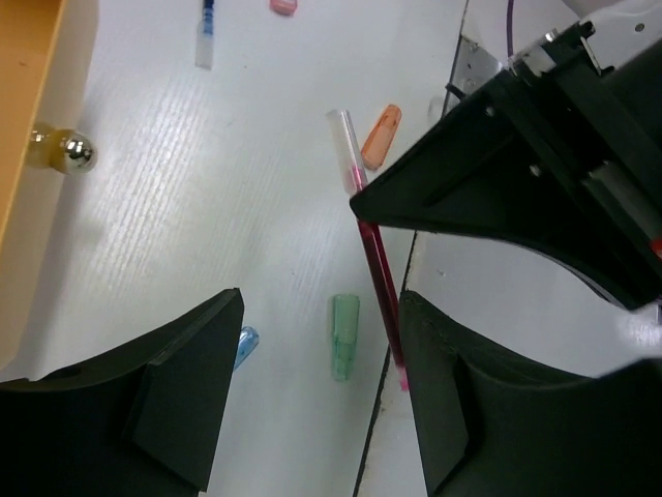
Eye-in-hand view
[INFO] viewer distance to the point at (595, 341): 59.0 centimetres
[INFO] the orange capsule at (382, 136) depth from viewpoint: 45.2 centimetres
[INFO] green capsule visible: YES
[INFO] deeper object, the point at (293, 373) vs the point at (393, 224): the point at (293, 373)
